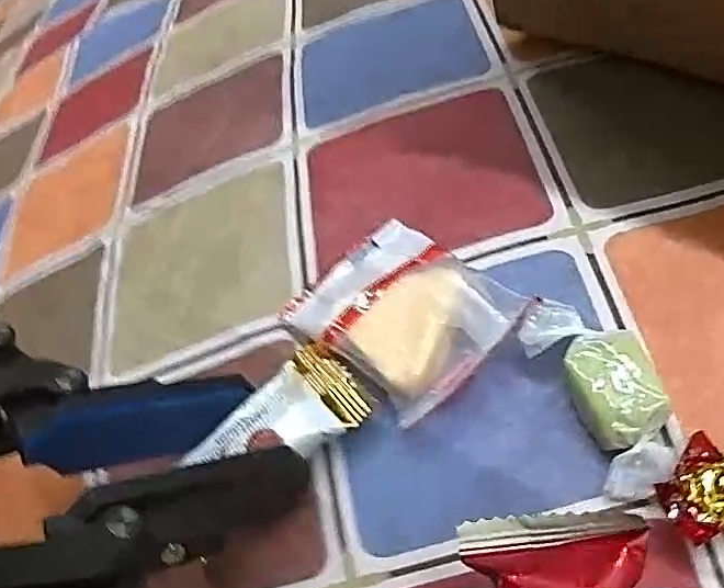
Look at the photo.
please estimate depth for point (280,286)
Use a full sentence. From the viewpoint of this photo, point (280,286) is 7.8 inches away.
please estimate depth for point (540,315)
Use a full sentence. From the viewpoint of this photo, point (540,315) is 6.0 inches away.
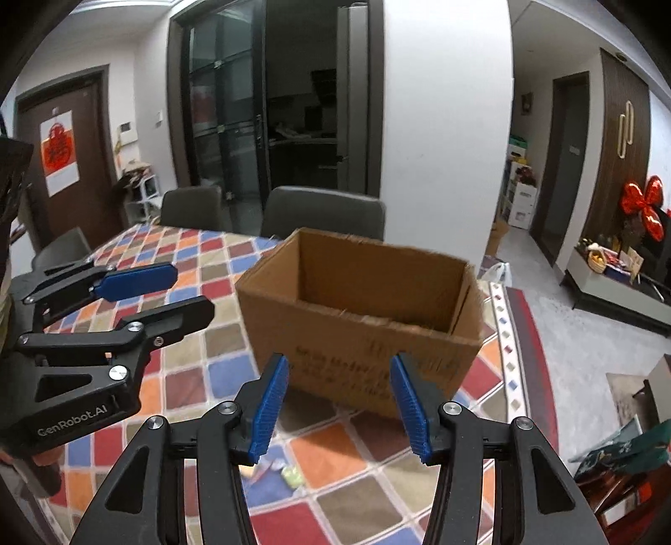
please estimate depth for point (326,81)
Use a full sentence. From the viewpoint of this photo, point (326,81) is 101.1 inches away.
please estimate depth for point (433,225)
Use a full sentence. From the viewpoint of this photo, point (433,225) is 48.5 inches away.
